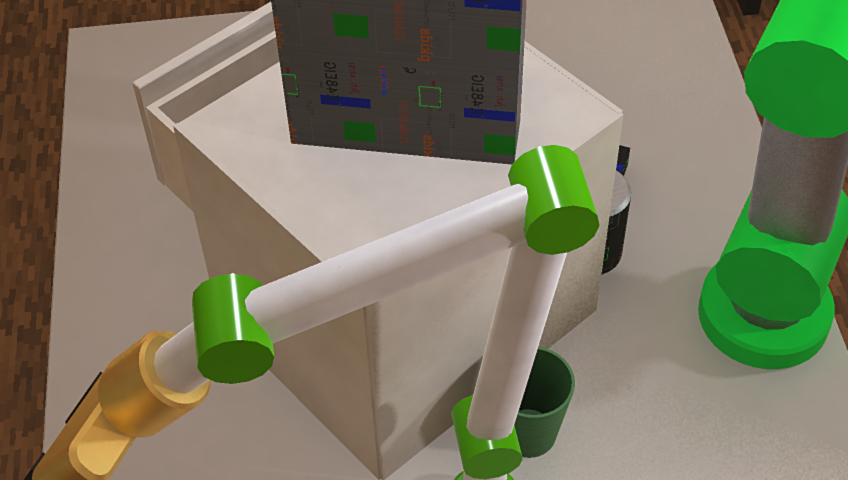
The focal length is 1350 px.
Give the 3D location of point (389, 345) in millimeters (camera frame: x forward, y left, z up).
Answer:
(1184, 30, -92)

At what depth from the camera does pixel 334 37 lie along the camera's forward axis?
1108 mm

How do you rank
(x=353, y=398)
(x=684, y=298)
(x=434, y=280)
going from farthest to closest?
(x=684, y=298) > (x=353, y=398) > (x=434, y=280)

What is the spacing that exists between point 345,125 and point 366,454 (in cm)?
34.4

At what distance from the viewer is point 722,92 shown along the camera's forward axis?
65.99 inches

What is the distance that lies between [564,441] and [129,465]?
44.1 cm

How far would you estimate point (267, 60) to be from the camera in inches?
53.95

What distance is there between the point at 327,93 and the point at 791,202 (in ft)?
1.46

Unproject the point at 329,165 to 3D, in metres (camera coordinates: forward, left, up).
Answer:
(1.202, 0.084, 0.066)

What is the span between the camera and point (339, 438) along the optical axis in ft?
4.50

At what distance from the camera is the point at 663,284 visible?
1.49 meters

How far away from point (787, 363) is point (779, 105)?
1.180ft

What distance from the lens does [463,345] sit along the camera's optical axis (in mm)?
1290

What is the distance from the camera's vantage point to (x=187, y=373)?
971 mm

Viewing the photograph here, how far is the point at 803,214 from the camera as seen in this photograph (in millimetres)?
1267

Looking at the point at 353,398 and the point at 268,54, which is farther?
the point at 268,54

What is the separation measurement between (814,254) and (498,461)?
0.38 metres

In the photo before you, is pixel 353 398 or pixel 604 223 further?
pixel 604 223

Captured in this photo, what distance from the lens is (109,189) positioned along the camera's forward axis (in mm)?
1595

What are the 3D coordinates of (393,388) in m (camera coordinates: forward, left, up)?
(1.240, 0.028, -0.136)

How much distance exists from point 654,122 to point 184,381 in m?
0.84

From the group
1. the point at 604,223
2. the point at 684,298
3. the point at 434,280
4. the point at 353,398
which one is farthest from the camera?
the point at 684,298

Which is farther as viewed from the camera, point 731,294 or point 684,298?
point 684,298
